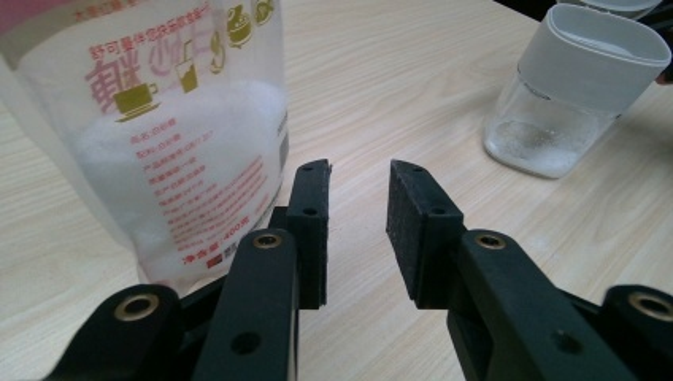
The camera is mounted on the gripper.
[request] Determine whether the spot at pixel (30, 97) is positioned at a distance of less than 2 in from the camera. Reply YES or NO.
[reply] NO.
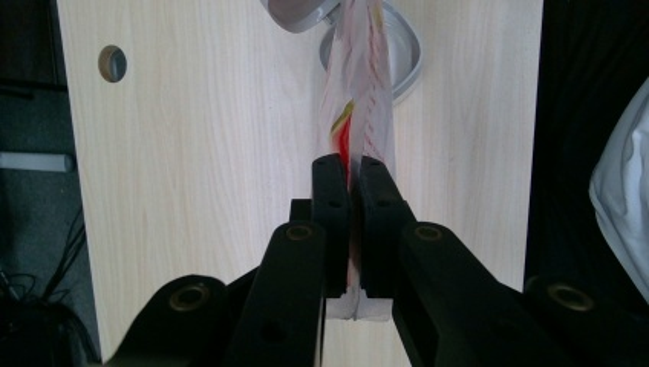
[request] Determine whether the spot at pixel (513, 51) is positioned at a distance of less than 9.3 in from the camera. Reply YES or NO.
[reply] NO.
